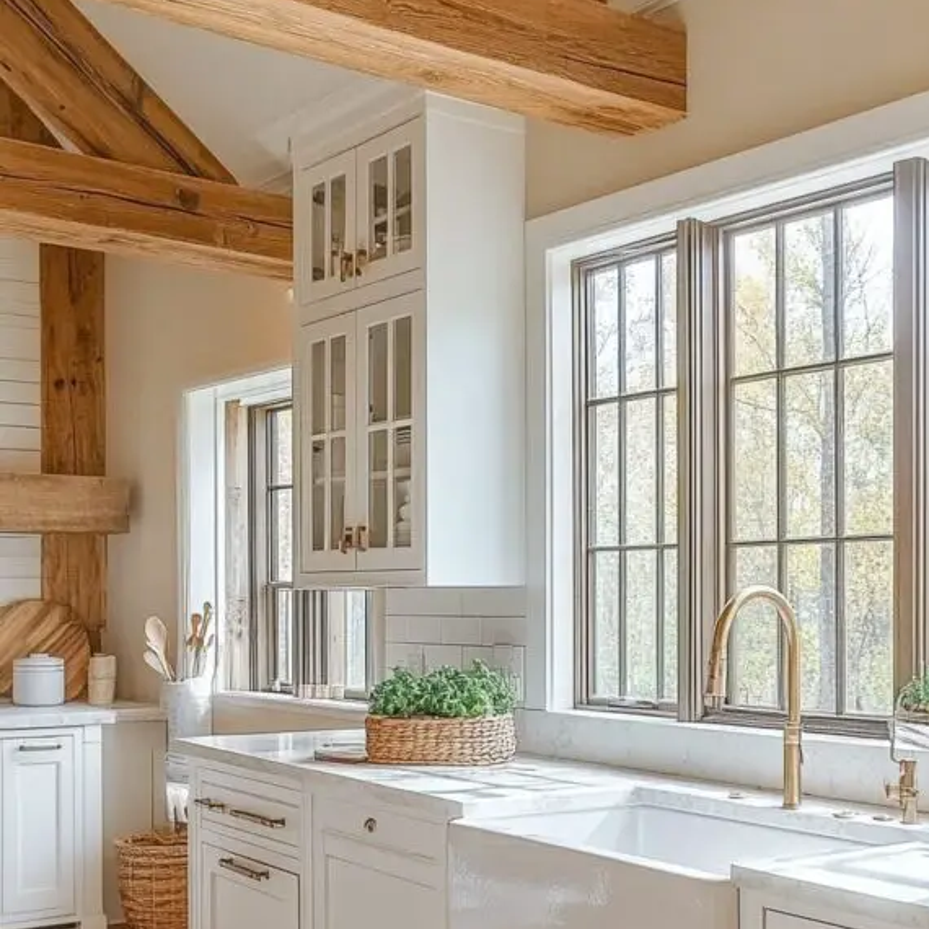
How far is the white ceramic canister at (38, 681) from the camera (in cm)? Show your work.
Opposite edges: (38, 653), (38, 708)
Physical size ~ 21.8 cm
Apparent size = 708 - 653 = 55 px
Focal length ~ 1480 px
Depth = focal length * physical size / apparent size = 1480 * 21.8 / 55 = 586.6 cm
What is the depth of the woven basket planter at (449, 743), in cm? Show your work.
Opposite edges: (364, 741), (515, 739)
Physical size ~ 36.2 cm
Apparent size = sqrt((515 - 364)**2 + (741 - 739)**2) = 151 px
Depth = focal length * physical size / apparent size = 1480 * 36.2 / 151 = 354.8 cm
